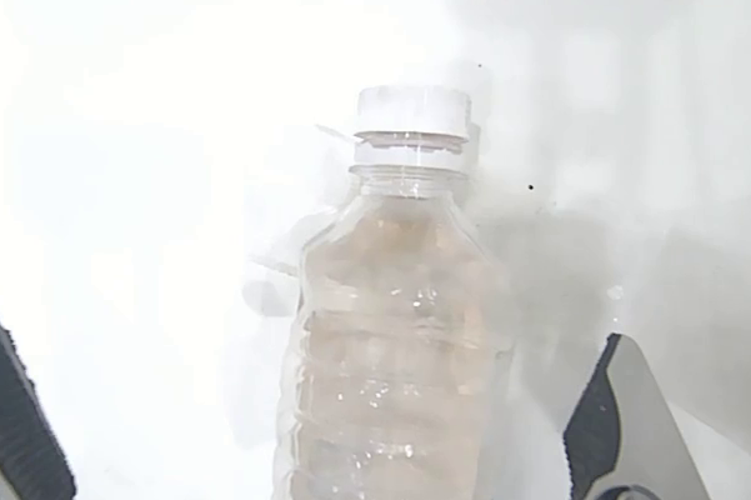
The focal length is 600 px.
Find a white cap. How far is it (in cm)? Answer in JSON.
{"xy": [426, 110], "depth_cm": 14.7}
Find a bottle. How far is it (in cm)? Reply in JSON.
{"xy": [404, 320], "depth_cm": 15.1}
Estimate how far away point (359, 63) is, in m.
0.19
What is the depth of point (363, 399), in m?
0.15
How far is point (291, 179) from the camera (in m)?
0.20
